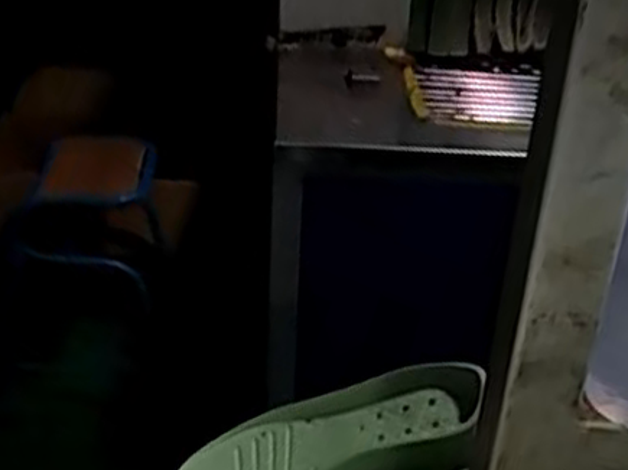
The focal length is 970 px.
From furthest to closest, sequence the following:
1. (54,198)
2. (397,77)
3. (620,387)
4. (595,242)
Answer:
(54,198), (397,77), (620,387), (595,242)

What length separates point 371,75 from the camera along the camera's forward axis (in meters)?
1.711

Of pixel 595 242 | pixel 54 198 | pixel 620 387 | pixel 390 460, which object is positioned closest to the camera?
pixel 595 242

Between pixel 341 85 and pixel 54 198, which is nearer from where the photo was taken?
pixel 341 85

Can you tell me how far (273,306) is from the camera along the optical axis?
5.712ft

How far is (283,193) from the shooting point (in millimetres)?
1642

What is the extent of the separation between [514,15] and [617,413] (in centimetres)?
167.0

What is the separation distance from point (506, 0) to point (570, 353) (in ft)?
5.761

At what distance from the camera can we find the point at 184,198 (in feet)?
7.079

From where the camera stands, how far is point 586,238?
42.0 centimetres

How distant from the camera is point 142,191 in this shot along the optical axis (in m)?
2.012

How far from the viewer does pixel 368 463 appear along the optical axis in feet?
2.364

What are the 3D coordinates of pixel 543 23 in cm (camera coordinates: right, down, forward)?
(42.9, -39.6, 181.0)

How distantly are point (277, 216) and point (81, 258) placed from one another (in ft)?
1.736

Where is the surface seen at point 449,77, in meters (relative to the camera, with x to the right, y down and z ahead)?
(0.251, -0.292, 1.798)

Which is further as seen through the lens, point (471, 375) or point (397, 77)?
point (397, 77)

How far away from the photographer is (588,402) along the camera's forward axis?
475 millimetres

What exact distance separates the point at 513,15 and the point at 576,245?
1716mm

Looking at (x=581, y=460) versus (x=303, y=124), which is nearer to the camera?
(x=581, y=460)

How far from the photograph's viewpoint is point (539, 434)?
475mm

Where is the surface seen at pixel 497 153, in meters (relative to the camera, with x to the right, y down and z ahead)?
(0.276, -0.123, 1.457)

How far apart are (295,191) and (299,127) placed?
0.187 meters

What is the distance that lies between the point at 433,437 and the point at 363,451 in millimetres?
57
